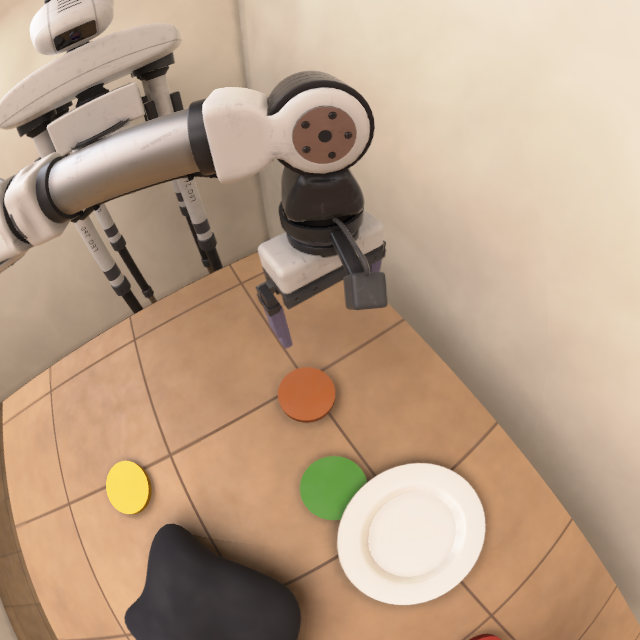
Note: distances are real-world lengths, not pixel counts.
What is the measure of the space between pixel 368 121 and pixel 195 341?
0.48m

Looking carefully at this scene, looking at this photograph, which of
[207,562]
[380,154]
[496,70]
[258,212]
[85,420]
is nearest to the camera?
[207,562]

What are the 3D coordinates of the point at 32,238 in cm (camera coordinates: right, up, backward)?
(-22.6, 6.4, -14.1)

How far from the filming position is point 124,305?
1.45 m

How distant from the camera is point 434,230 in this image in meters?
0.63

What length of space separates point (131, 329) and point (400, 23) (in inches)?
33.92

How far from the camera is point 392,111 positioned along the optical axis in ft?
1.74

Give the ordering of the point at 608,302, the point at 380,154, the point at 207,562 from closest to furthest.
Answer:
the point at 207,562, the point at 608,302, the point at 380,154

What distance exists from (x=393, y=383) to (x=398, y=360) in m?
0.04

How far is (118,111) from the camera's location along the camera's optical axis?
0.36 metres

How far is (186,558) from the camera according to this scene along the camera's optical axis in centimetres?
23.5

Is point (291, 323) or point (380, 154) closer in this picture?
point (291, 323)

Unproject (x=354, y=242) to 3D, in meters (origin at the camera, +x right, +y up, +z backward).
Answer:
(0.022, 0.050, -0.182)

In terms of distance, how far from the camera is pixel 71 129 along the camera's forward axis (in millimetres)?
321

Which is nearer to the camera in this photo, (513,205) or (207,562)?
(207,562)

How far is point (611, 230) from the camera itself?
26.8cm

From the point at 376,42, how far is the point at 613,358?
31.87 inches

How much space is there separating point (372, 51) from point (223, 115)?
0.62 meters

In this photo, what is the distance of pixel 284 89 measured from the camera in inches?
5.19

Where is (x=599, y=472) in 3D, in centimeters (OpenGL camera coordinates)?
(67.8, -37.0, -39.6)

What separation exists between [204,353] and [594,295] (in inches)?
27.97

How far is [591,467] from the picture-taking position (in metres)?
0.42

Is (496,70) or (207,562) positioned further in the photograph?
(496,70)
